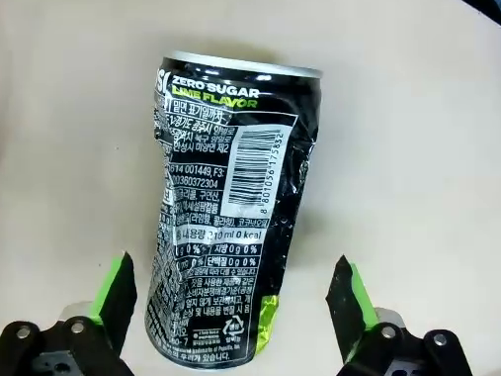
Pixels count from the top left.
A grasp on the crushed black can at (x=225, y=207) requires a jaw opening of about 4.2cm.
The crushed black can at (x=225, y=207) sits 10.5cm from the camera.
